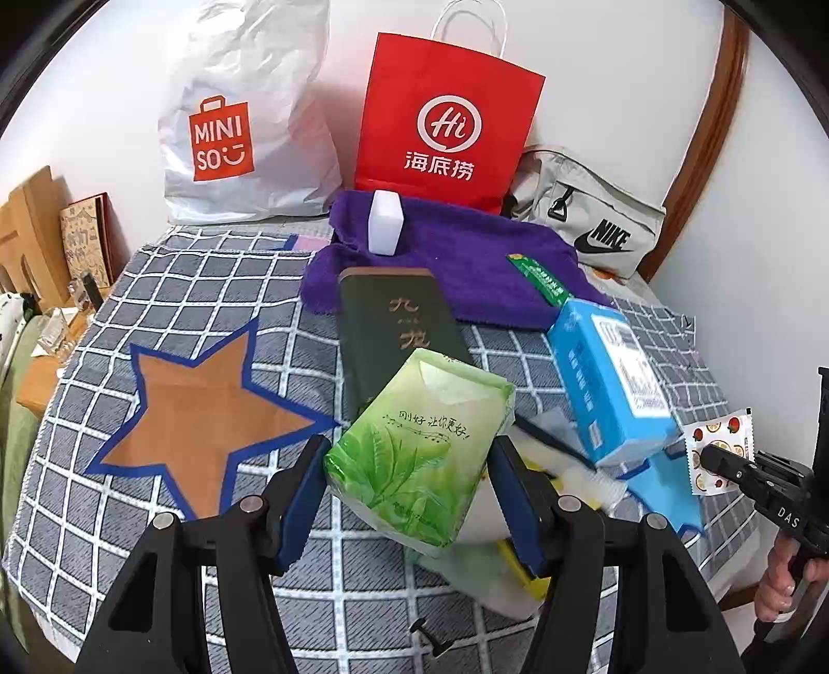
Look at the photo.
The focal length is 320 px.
Could a parallel gripper set to 5 centimetres close around the white block? (yes/no)
Answer: yes
Give me the range from the camera to the dark green tin. In cm, please. Roughly is fine.
Answer: 21
Give me the depth of the white bag @ 244,134. In cm, please. Roughly is fine.
Answer: 24
distance camera the grey pouch
In cm, please. Roughly is fine.
Answer: 44
Checking: how far is the red bag @ 446,113 from my camera right now? In cm, please. Roughly is fine.
Answer: 32
